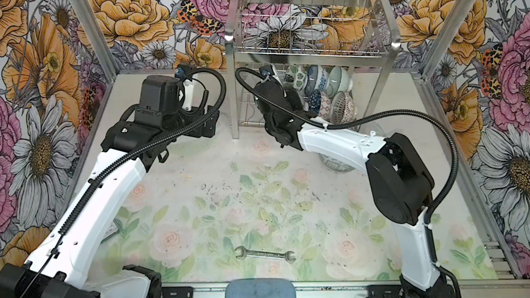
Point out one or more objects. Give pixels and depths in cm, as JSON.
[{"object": "blue floral porcelain bowl", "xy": [323, 75], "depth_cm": 105.4}, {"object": "mint green glazed bowl", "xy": [339, 80], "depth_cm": 105.2}, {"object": "blue grey oval sponge", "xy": [241, 295], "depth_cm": 74.5}, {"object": "steel open-end wrench", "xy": [245, 252], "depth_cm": 82.2}]
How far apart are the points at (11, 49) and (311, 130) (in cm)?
69.5
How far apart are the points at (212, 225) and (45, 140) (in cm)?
49.7
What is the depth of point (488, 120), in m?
0.96
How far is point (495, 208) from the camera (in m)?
0.94
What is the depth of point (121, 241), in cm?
84.2
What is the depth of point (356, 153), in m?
0.58
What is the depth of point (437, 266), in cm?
61.4
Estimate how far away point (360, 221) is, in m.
0.88
